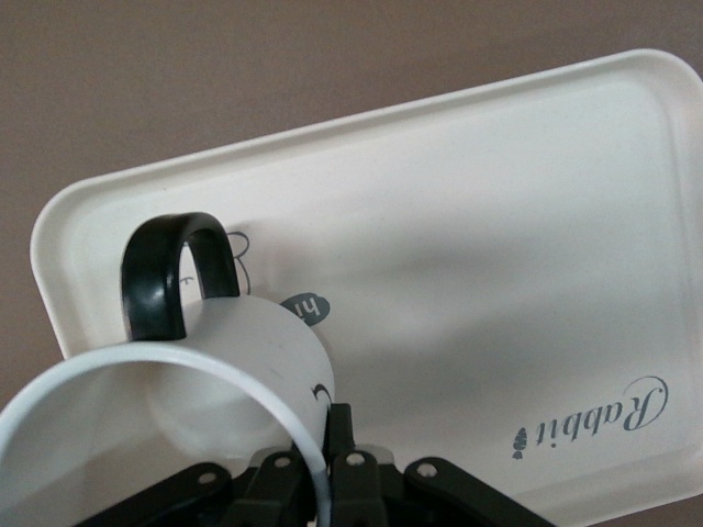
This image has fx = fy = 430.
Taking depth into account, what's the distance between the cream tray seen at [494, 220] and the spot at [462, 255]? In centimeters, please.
2.2 cm
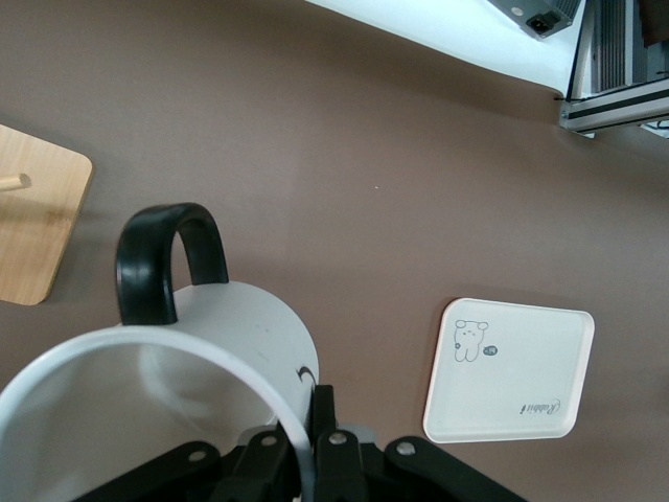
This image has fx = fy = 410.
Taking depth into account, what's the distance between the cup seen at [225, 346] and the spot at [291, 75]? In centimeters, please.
43.5 cm
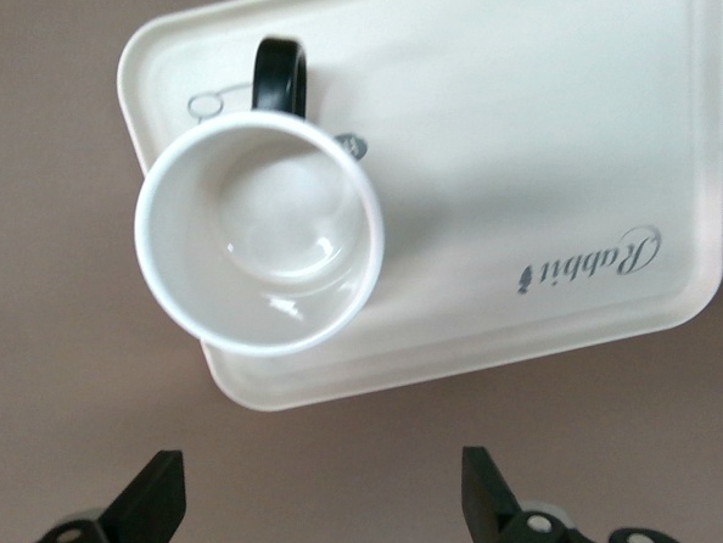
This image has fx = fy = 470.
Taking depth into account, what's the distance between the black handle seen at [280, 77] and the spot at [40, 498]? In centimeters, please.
32.1 cm
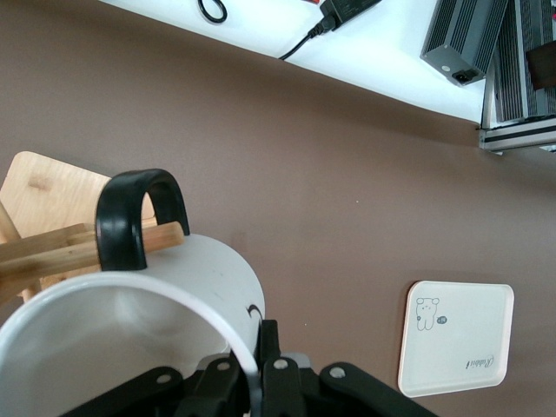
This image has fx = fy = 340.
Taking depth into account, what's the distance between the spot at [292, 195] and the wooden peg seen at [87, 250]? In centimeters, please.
39.9 cm
